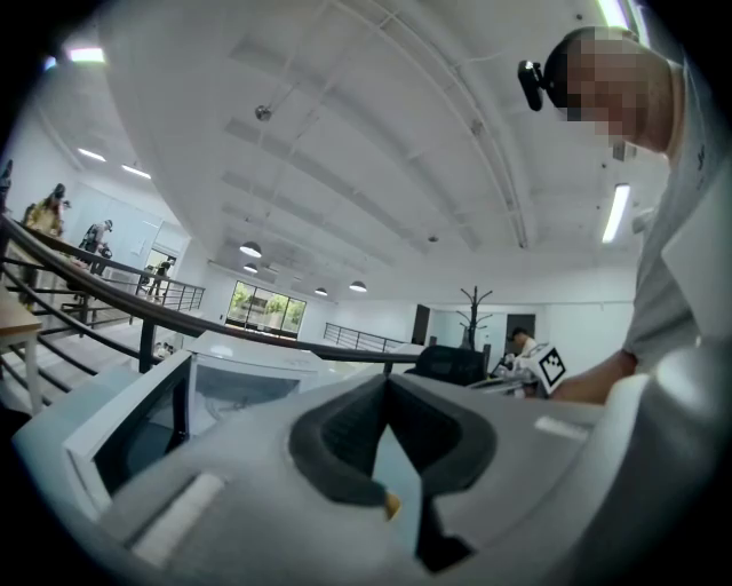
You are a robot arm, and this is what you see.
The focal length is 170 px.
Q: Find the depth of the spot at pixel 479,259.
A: The depth is 409.0 centimetres.
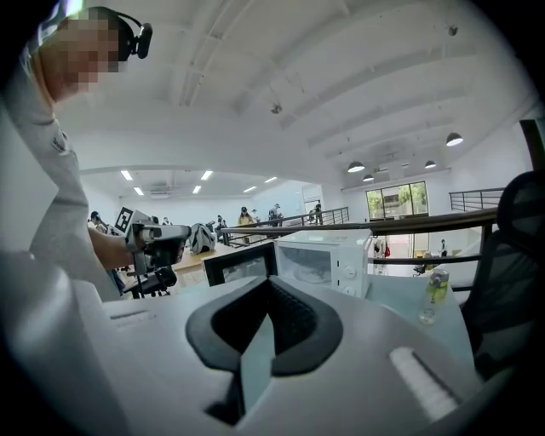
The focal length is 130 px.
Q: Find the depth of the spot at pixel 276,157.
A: The depth is 351.1 centimetres.
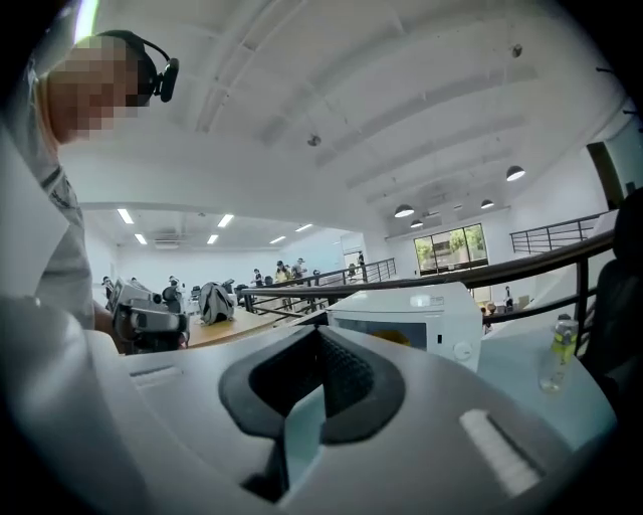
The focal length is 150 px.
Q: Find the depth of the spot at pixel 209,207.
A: The depth is 188.3 centimetres.
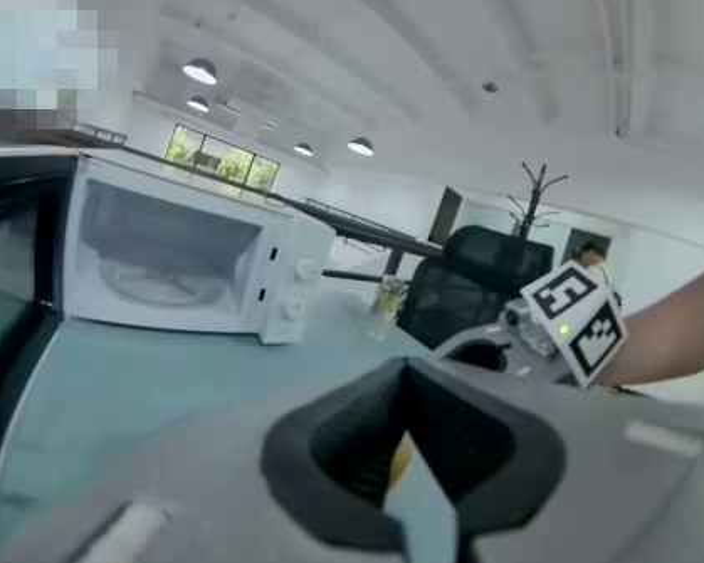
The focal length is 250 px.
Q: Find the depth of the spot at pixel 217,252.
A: The depth is 60.5 centimetres.
